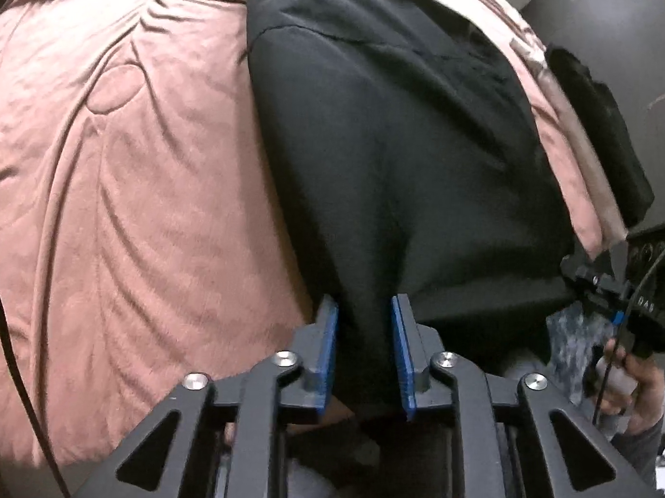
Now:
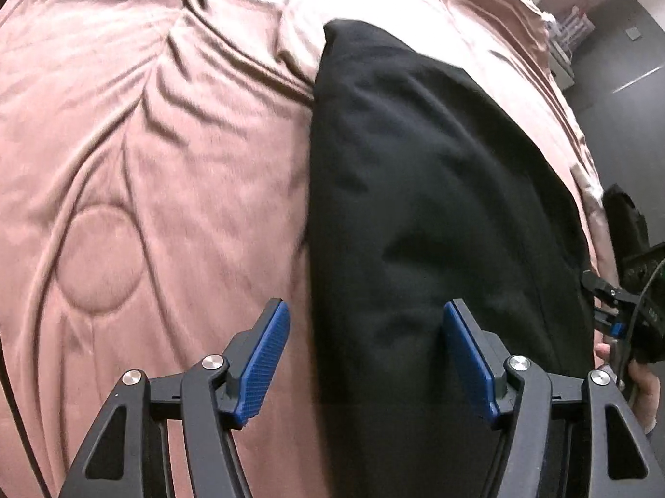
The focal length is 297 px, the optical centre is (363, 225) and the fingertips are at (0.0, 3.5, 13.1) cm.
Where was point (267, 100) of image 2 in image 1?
[218, 6]
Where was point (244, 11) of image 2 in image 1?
out of view
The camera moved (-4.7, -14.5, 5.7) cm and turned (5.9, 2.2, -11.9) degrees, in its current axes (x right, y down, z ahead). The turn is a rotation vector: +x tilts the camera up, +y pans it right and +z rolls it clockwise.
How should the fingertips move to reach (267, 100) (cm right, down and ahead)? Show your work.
Same point in image 1: (218, 6)
Lens distortion: too large to triangulate
Estimated depth ~ 17.2 cm
Right of the camera ~ -6.2 cm
Down from the camera ~ -8.0 cm
From the fingertips = (right, down, depth) - fingertips = (-6.2, -8.0, 17.2) - (0.0, 3.5, 13.1) = (-6.2, -11.5, 4.1) cm
Between the fingers? no
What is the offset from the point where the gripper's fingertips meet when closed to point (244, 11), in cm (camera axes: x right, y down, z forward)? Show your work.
Same point in image 1: out of view, so can't triangulate
Estimated depth ~ 18.4 cm
Right of the camera ~ -9.9 cm
Down from the camera ~ -17.7 cm
From the fingertips = (right, down, depth) - fingertips = (-9.9, -17.7, 18.4) - (0.0, 3.5, 13.1) = (-9.9, -21.2, 5.3) cm
Between the fingers? no
